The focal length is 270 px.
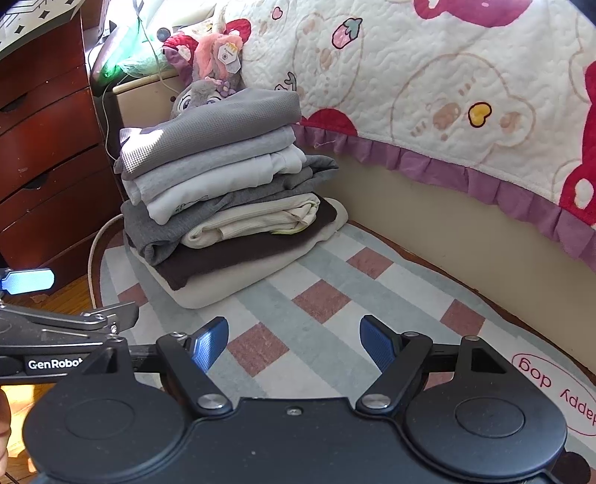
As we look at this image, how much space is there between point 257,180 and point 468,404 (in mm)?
347

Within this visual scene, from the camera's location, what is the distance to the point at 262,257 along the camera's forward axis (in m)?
0.437

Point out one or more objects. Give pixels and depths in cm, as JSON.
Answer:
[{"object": "checked grey-and-pink rug", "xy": [320, 301], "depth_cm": 43.4}]

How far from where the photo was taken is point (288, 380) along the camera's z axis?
13.19 inches

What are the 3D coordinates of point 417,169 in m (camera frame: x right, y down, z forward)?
(0.205, -0.152, 0.396)

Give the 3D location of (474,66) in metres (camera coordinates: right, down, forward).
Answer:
(0.252, -0.271, 0.239)

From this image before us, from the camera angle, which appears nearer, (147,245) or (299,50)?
(147,245)

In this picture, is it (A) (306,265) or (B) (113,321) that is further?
(A) (306,265)

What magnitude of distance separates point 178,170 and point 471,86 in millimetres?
409

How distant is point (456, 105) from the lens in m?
0.294

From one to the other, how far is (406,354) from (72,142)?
24.64 inches

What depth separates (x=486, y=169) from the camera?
307 mm

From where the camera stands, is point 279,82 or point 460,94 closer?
point 460,94

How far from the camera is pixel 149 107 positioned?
0.628 metres

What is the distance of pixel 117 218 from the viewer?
20.14 inches

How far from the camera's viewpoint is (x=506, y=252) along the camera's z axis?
338mm

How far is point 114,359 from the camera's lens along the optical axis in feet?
0.237

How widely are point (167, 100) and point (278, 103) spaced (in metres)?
0.560
